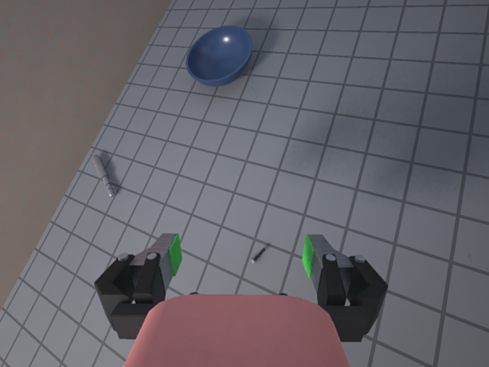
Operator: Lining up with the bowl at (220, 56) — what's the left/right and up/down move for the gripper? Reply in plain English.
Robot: 3.3 centimetres to the left and 14.0 centimetres up to line up with the bowl.
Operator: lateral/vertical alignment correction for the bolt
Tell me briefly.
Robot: Just 1.3 centimetres to the right and 4.3 centimetres down.
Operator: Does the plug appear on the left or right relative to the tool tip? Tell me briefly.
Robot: I'd say left.
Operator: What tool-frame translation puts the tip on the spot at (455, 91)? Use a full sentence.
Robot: It needs 19.3 centimetres to the right, 9.5 centimetres up and 10.1 centimetres forward.
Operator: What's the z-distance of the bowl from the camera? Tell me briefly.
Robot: 27.3 centimetres or so.
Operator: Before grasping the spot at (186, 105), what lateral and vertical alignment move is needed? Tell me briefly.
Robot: Adjust 7.7 centimetres to the left and 8.1 centimetres up.
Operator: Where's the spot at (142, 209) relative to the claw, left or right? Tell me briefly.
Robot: Left, I think.
